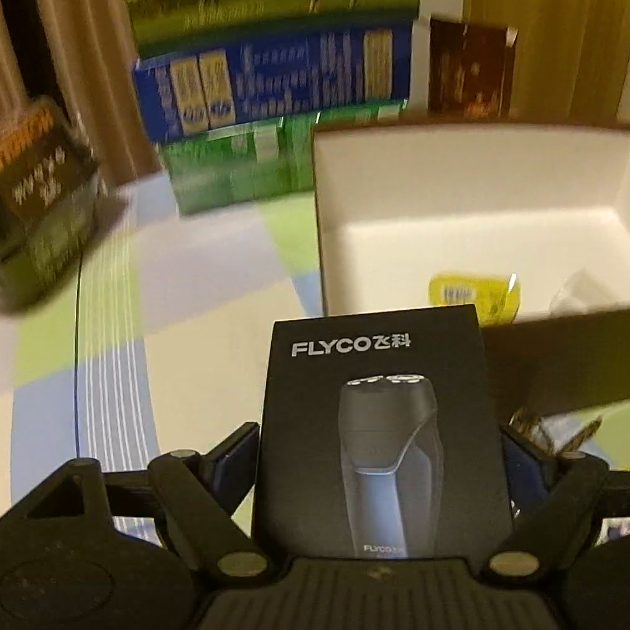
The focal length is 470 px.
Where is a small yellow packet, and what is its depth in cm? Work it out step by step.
Pixel: (493, 298)
Edge pixels: (429, 298), (519, 300)
Span in pixels = sqrt((519 - 429)^2 + (300 - 298)^2) = 90 px
True span ≈ 7.8 cm
Depth = focal length * true span / span in pixels = 470 * 7.8 / 90 = 40.7 cm
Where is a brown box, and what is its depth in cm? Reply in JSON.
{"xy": [569, 186], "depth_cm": 45.9}
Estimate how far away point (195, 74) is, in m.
0.368
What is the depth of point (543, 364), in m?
0.263
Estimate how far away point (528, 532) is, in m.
0.068
